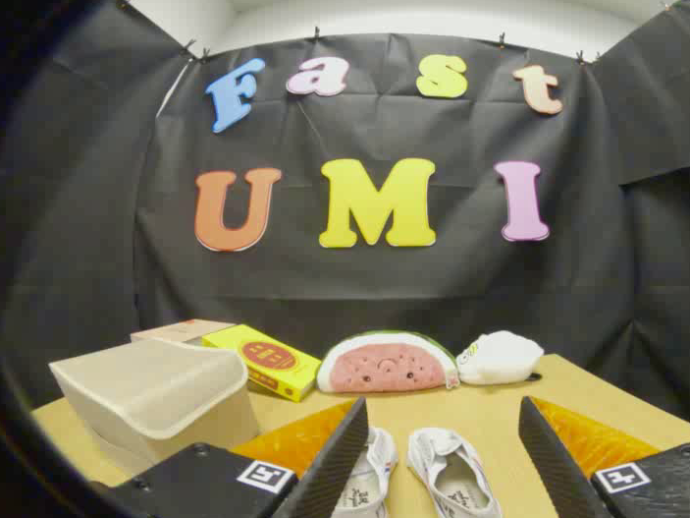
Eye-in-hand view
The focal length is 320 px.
Between the white plush at [500, 356] and the counter at [504, 403], which is at greater depth? Return JSON. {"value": "white plush"}
Between the yellow carton at [264, 362] and the surface at [329, 88], which is at greater depth? Return JSON. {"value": "surface at [329, 88]"}
Between the surface at [281, 323] and the watermelon-slice plush at [390, 363], which is at greater depth? Return JSON. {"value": "surface at [281, 323]"}
What's the camera depth reading for the surface at [375, 272]? Use centimeters. Return JSON. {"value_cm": 94.1}
Give me the depth of the surface at [437, 161]. Use centimeters. Return JSON. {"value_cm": 94.2}
Tell me the distance from the camera to the surface at [576, 266]. Use centimeters. Return JSON. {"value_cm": 80.2}
Along the viewing direction, how far away is the surface at [680, 173]? Use centimeters. Return JSON. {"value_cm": 48.6}
